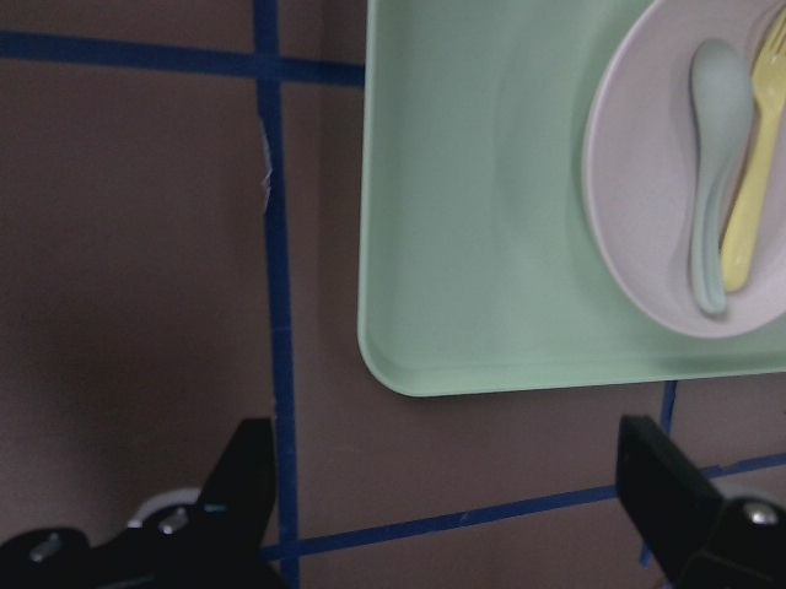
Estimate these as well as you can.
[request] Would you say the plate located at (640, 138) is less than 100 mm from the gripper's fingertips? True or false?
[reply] False
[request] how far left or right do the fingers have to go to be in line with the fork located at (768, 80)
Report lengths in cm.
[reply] 17.8 cm to the right
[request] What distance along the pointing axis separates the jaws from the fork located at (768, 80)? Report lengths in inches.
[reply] About 7.0 in
